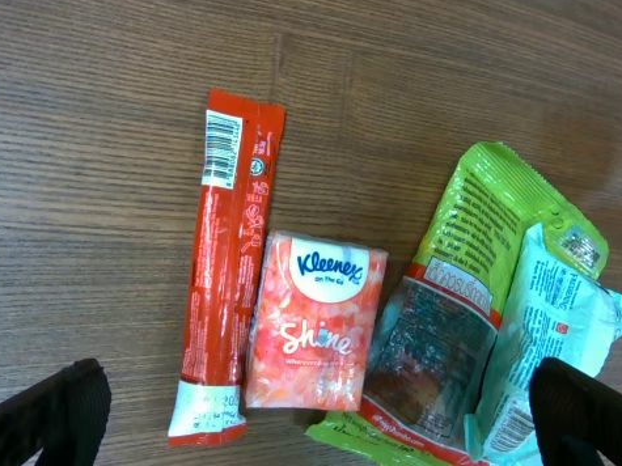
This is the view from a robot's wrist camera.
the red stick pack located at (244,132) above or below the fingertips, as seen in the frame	Above
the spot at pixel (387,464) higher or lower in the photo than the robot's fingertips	Lower
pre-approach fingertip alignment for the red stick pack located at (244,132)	Left: 1.3 inches; up: 1.1 inches
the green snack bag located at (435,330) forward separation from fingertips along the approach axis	3.7 inches
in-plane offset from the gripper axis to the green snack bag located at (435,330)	Right: 2.2 inches; down: 2.4 inches
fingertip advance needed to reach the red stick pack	4.6 inches
